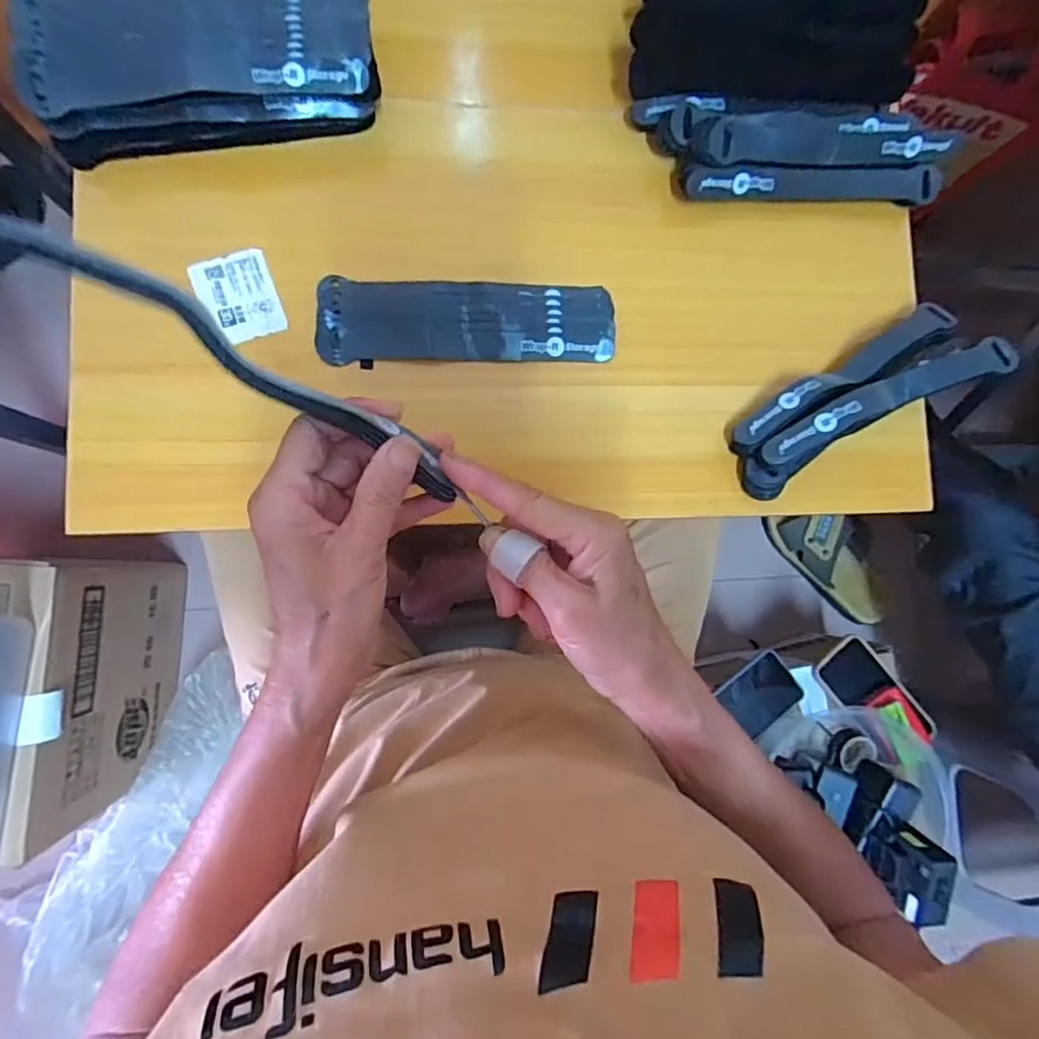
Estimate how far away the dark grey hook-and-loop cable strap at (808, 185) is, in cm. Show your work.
Edges: (674, 183), (942, 185)
True size ~ 19.6 cm
Apparent size = sqrt((942 - 674)**2 + (185 - 183)**2) = 268 px
Focal length ~ 590 px
Depth = focal length * true size / apparent size = 590 * 19.6 / 268 = 43.1 cm
